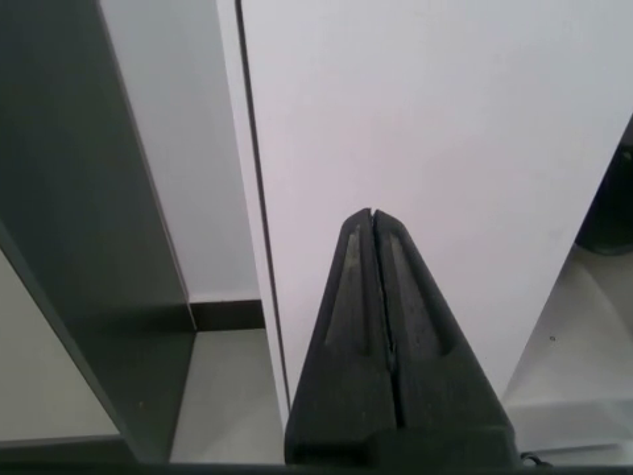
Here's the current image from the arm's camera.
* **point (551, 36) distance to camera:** 9 in
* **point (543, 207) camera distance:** 12 in
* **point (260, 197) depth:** 11 in
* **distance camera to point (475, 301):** 14 in
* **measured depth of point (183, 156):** 23 in
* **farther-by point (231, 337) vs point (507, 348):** 14 in
